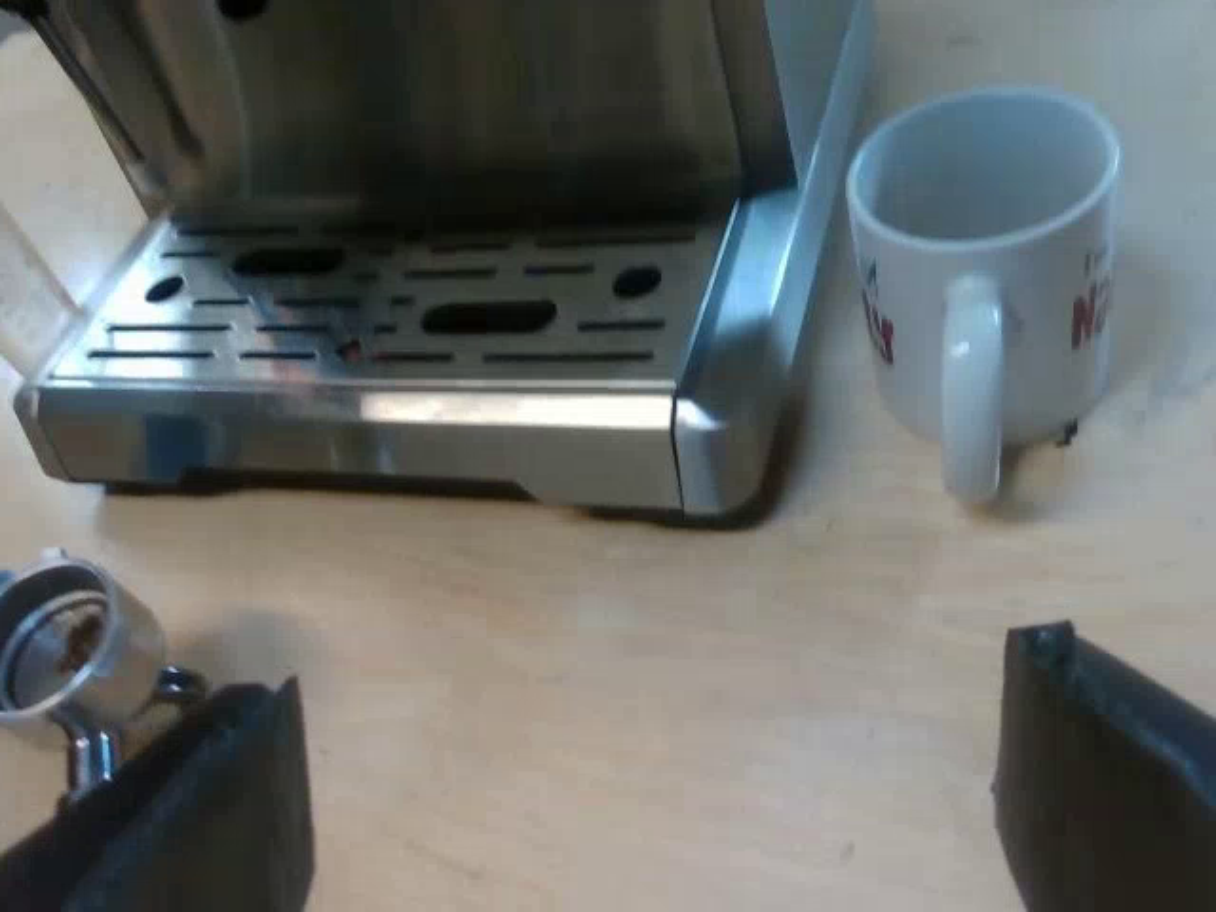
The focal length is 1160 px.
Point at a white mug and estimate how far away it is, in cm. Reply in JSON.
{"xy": [990, 266], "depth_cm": 34.4}
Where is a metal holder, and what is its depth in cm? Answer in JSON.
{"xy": [57, 646], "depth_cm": 39.7}
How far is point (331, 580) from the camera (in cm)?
45.1
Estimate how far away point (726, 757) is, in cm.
35.8
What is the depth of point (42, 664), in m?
0.394
